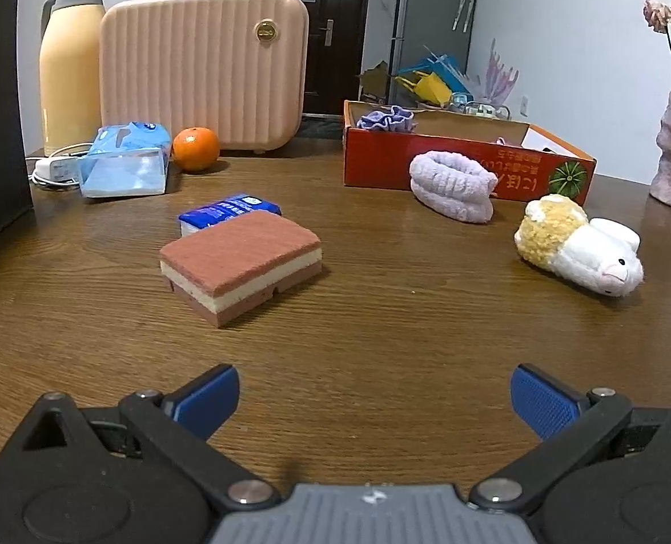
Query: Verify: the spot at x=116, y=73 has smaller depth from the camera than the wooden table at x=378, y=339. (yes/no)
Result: no
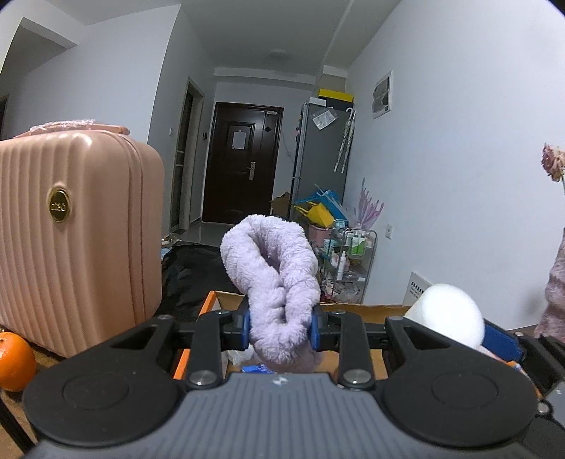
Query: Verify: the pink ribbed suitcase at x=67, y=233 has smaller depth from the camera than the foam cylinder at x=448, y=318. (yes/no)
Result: no
